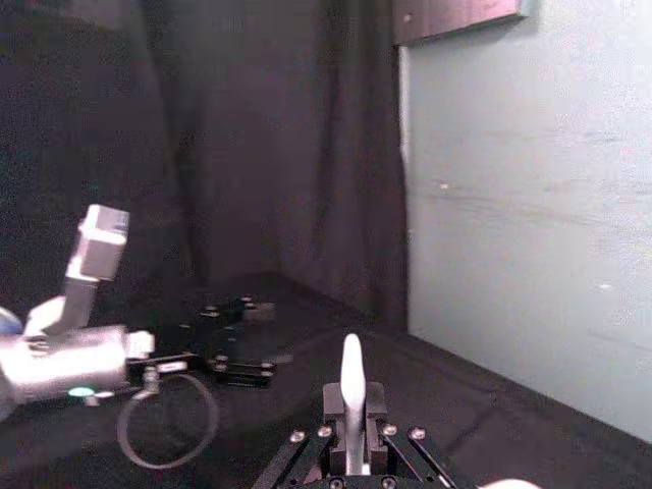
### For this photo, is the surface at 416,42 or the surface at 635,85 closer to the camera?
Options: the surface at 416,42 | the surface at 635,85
the surface at 635,85

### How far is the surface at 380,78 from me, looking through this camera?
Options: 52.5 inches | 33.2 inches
33.2 inches

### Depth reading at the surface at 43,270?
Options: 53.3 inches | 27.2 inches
27.2 inches

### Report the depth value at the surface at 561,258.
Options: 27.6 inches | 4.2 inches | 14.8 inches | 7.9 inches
27.6 inches

